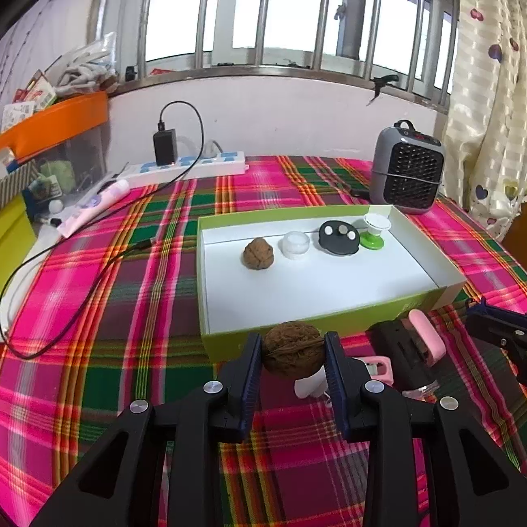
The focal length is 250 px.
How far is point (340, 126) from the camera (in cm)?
54.8
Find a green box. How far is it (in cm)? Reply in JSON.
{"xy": [232, 345], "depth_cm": 15.4}
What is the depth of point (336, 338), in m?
0.108
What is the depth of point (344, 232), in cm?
25.7
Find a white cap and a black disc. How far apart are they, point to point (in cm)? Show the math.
White cap: pixel (295, 244), depth ≈ 24.3 cm
Black disc: pixel (339, 237), depth ≈ 26.3 cm
Difference across the image ≈ 4.8 cm
Depth difference = 26.3 - 24.3 = 2.0 cm
Straight-line distance = √(difference across the image² + depth difference²) = √(4.8² + 2.0²) = 5.2 cm
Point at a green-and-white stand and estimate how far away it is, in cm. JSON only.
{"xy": [375, 231], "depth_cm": 27.0}
